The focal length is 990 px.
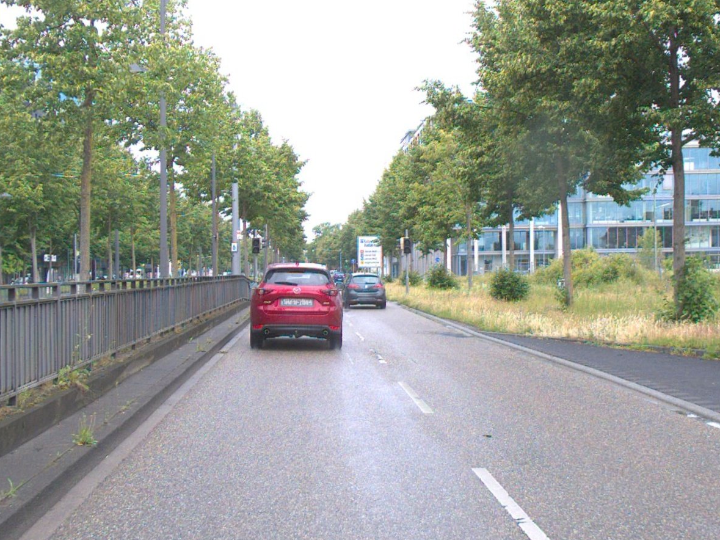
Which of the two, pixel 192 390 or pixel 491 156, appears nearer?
pixel 192 390

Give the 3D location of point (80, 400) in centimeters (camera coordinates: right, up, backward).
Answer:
(-271, -121, -954)

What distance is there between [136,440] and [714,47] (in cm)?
1613

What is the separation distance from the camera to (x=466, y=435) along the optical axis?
9271 mm

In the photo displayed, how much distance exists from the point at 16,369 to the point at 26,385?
37cm

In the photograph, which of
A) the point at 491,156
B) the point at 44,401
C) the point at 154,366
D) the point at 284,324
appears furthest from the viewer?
the point at 491,156

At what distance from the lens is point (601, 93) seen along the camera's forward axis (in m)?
22.1

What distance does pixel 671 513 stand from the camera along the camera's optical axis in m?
6.34

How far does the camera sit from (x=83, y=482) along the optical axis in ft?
23.0

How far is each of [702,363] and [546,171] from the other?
18547 mm

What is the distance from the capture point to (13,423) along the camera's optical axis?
24.4 ft

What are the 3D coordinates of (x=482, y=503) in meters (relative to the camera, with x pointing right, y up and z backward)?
(0.82, -1.49, -6.60)

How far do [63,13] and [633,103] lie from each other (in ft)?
51.3

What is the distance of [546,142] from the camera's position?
33374 mm

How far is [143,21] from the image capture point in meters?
12.0

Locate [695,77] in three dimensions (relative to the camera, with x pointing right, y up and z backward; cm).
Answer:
(791, 433, -2336)

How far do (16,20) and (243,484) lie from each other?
9.01m

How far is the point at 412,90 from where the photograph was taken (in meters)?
33.5

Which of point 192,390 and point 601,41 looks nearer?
point 192,390

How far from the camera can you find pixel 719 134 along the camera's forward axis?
70.6 feet

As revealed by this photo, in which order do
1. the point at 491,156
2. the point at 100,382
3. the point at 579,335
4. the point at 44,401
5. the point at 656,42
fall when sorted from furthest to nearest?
the point at 491,156, the point at 656,42, the point at 579,335, the point at 100,382, the point at 44,401

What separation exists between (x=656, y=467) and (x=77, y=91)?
7631 mm
